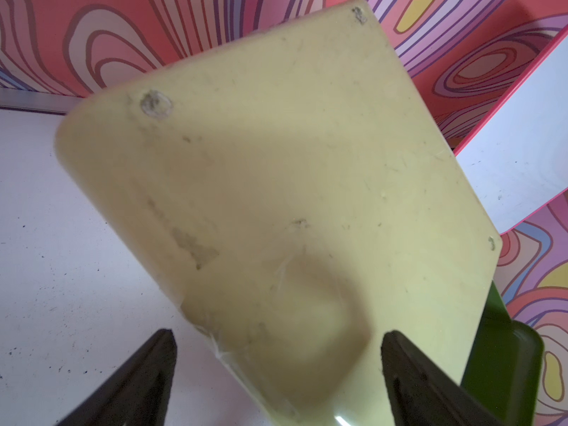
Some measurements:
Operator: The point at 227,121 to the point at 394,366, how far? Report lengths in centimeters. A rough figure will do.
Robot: about 11 centimeters
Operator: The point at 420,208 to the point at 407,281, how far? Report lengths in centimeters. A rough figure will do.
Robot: about 4 centimeters
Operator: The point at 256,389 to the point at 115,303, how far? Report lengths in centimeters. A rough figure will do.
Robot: about 24 centimeters
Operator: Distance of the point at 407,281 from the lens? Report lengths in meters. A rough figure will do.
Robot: about 0.12 meters
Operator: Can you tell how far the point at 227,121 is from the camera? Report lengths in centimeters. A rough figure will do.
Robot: about 9 centimeters
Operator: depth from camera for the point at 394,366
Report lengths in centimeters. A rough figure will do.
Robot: about 9 centimeters
